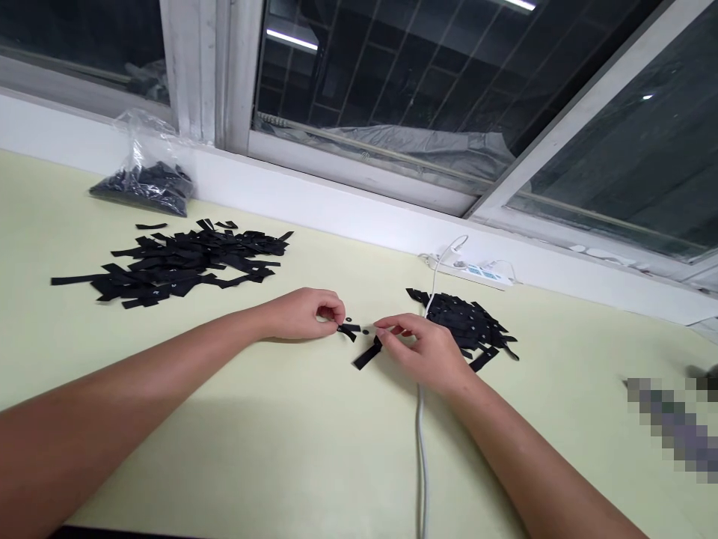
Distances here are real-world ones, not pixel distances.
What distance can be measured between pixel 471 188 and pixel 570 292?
52.7cm

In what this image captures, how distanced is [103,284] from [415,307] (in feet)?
1.546

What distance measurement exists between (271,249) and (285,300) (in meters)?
0.216

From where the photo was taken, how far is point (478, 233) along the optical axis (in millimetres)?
691

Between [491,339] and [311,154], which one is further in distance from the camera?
[311,154]

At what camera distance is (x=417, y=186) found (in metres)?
0.655

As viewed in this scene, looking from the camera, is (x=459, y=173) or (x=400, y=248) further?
(x=459, y=173)

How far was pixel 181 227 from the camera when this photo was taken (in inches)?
17.05

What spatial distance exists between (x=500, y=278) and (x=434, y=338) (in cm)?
49.6

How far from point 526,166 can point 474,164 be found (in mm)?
244

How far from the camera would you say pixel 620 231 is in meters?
0.742

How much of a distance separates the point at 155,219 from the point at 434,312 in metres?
0.576

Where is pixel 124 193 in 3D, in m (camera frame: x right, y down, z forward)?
(-0.453, -0.194, 0.421)

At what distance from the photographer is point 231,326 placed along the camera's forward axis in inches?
9.54

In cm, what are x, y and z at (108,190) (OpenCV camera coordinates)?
(-48.0, -20.2, 41.4)

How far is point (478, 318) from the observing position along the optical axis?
0.478m

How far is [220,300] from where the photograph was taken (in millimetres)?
322

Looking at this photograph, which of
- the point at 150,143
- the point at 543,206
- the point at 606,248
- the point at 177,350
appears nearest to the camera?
the point at 177,350

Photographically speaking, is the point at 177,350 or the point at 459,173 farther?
the point at 459,173

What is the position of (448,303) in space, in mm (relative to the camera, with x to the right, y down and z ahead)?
(171, 86, 482)

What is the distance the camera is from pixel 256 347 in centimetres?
27.6

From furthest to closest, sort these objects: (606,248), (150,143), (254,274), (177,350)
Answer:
(606,248) > (150,143) > (254,274) > (177,350)

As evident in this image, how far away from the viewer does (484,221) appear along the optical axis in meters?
0.684
